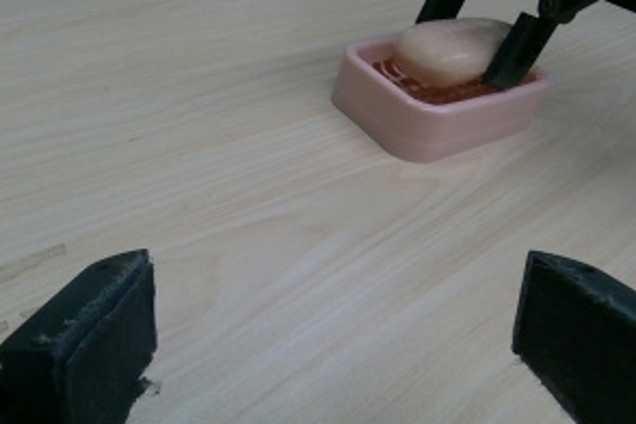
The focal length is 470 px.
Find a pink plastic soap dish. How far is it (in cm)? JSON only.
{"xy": [422, 133], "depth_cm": 25.9}
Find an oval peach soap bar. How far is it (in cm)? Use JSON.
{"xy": [444, 48], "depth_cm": 26.2}
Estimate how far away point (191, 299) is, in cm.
18.8
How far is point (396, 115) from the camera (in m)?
0.262
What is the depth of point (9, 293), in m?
0.178
